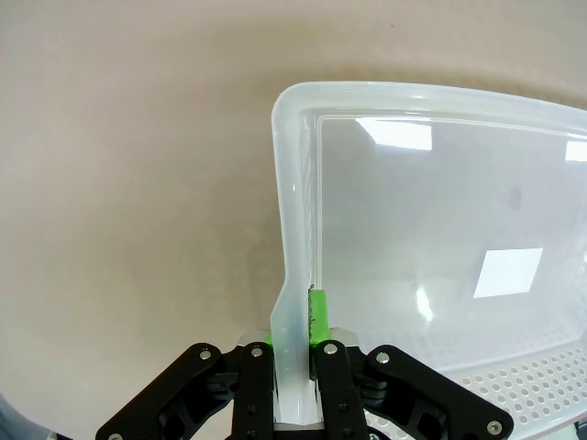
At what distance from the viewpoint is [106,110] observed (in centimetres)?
15.5

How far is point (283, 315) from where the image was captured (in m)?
0.122

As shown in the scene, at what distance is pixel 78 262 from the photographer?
0.193 meters

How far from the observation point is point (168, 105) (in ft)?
0.508

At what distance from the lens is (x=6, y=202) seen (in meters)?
0.178

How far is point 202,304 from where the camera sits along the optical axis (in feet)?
0.661

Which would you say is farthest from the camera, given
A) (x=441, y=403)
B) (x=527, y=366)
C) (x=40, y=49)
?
(x=527, y=366)

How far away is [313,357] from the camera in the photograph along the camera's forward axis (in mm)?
109

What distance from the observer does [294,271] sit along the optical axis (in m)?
0.135

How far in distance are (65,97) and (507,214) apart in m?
0.272

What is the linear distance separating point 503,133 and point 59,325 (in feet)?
1.138

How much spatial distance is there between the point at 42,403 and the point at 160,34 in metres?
0.424

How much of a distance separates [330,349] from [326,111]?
104 millimetres

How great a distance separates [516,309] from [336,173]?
0.561ft

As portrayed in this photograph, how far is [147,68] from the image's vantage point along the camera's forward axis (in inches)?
5.77

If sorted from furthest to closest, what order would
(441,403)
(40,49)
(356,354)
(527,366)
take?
(527,366) > (40,49) > (356,354) > (441,403)

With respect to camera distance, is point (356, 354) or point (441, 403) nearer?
point (441, 403)

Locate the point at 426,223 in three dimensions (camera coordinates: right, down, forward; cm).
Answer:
(7.5, -0.1, 17.7)

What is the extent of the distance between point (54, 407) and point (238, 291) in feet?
1.054

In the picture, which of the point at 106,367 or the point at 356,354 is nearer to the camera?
the point at 356,354

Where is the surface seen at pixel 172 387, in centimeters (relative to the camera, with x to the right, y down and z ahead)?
(-3.7, 5.0, 8.8)

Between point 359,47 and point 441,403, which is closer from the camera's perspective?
point 441,403

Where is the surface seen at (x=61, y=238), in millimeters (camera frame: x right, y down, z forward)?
(-156, 9, 187)
